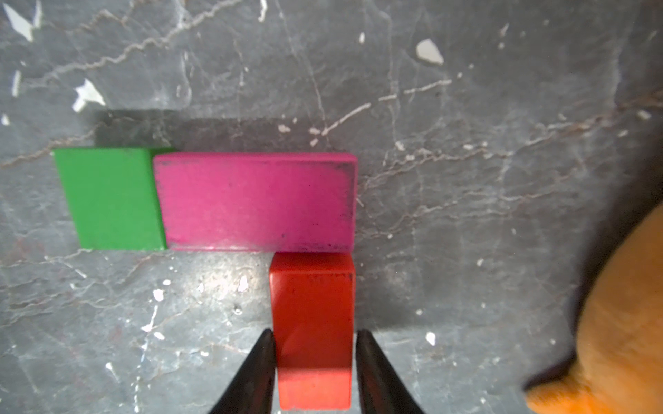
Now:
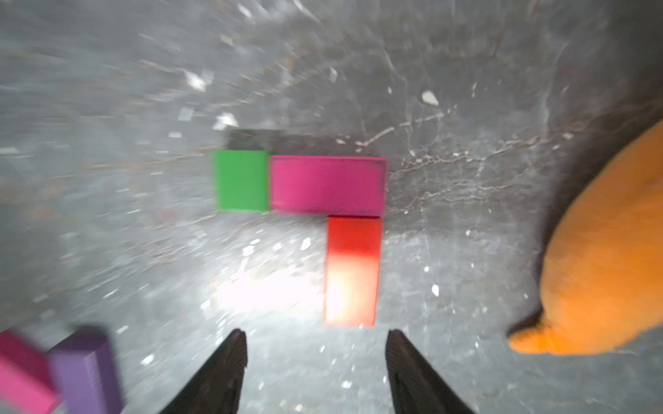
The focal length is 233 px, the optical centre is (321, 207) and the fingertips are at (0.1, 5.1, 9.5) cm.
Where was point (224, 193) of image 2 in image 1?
[82, 224]
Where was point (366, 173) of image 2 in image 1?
[323, 183]
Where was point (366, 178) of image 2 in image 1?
[323, 193]
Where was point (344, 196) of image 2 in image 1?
[289, 222]
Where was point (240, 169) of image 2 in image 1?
[105, 181]
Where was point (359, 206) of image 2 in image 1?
[315, 237]
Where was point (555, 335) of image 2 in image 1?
[596, 402]
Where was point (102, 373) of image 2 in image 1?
out of view
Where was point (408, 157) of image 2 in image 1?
[393, 153]
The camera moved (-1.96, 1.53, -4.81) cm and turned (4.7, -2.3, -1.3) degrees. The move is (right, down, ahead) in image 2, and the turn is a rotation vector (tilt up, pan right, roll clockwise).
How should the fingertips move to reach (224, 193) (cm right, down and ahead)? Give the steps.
In image 1: (82, 224)
Lens distortion: small
Corrected for the turn = (82, 224) rotated by (-4.7, 2.3, 1.3) degrees = (98, 237)
Shift in x = 98 − 224 = -126 px
Pixels from centre = 98 − 321 = -223 px
Depth = (focal length × move right − pixels from centre × move ahead) ÷ shift = (233 × (-1.96) − (-223) × (-4.81)) ÷ (-126) = (-456.68 − 1072.63) ÷ (-126) = -1529.31 ÷ (-126) = 12.1 cm
Right of the camera = (x − centre x) × depth ÷ focal length = (224 − 321) × 12.1 ÷ 233 = -5.0 cm
Down from the camera = (y − centre y) × depth ÷ focal length = (193 − 207) × 12.1 ÷ 233 = -0.7 cm
Offset = (right, down, depth) − fingertips = (-5.0, -0.7, 12.1) − (0.1, 5.1, 9.5) = (-5.1, -5.8, 2.6) cm
Between the fingers? no
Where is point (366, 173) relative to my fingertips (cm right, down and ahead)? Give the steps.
In image 1: (323, 183)
Lens distortion: small
Corrected for the turn = (323, 183) rotated by (-4.7, 2.3, 1.3) degrees = (333, 202)
Shift in x = 333 − 366 = -33 px
Pixels from centre = 333 − 321 = 12 px
Depth = (focal length × move right − pixels from centre × move ahead) ÷ shift = (233 × (-1.96) − 12 × (-4.81)) ÷ (-33) = (-456.68 − (-57.72)) ÷ (-33) = -398.96 ÷ (-33) = 12.1 cm
Right of the camera = (x − centre x) × depth ÷ focal length = (366 − 321) × 12.1 ÷ 233 = 2.3 cm
Down from the camera = (y − centre y) × depth ÷ focal length = (173 − 207) × 12.1 ÷ 233 = -1.8 cm
Offset = (right, down, depth) − fingertips = (2.3, -1.8, 12.1) − (0.1, 5.1, 9.5) = (2.2, -6.9, 2.6) cm
Between the fingers? no
